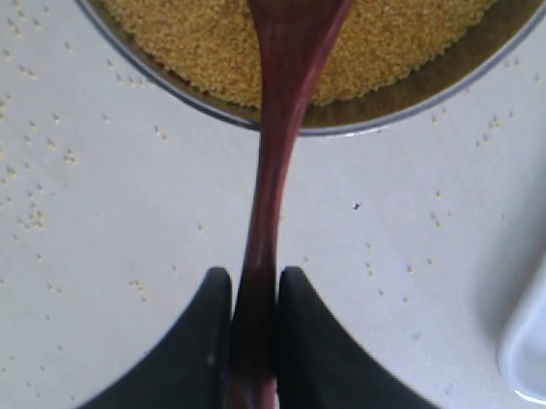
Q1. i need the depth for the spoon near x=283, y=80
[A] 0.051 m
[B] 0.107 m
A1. B

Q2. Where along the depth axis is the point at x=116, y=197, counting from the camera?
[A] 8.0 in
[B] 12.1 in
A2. A

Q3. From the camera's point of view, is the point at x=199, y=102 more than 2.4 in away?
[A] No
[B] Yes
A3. B

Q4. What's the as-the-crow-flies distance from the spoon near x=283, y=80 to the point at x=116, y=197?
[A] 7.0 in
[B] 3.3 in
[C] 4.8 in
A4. C

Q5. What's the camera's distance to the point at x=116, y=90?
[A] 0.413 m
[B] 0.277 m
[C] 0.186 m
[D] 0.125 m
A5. C

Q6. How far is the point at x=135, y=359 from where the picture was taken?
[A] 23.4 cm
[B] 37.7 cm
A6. A

